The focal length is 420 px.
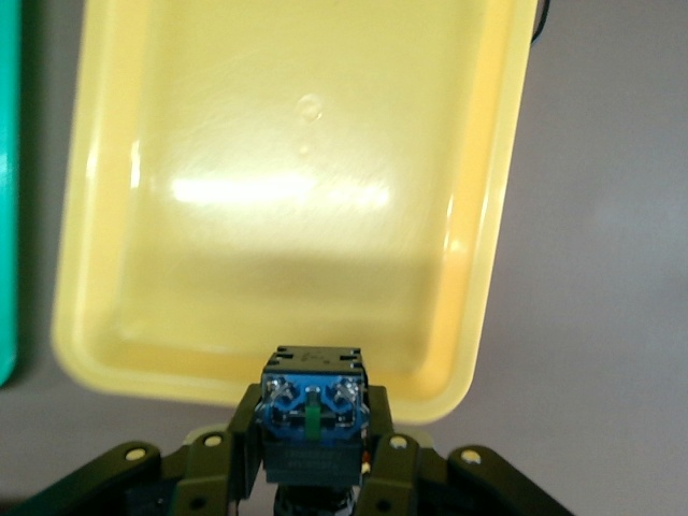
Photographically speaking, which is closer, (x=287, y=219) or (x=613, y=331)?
(x=287, y=219)

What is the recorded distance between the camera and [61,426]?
28.0cm

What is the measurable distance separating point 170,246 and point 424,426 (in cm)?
22.1

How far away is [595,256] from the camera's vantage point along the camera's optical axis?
310 millimetres

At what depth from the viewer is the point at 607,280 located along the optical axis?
31.3 centimetres

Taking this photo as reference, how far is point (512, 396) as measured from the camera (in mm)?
312

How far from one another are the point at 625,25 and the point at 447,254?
0.211 metres

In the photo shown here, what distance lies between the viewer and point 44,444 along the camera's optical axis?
11.00 inches

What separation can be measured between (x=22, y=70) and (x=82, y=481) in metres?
0.273

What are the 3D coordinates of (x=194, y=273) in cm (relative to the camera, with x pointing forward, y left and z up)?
(28.0, 10.3, -0.9)

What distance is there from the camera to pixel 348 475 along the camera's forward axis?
0.127 m

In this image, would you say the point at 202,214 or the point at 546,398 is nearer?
the point at 202,214

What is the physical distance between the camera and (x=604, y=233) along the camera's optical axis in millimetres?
310

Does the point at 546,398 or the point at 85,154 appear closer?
the point at 85,154

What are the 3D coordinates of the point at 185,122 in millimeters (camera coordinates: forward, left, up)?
(272, 106, 91)

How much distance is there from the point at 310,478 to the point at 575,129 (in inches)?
11.69

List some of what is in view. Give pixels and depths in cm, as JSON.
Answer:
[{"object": "button", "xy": [312, 415], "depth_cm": 12.7}]

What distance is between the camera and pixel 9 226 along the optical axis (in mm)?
246
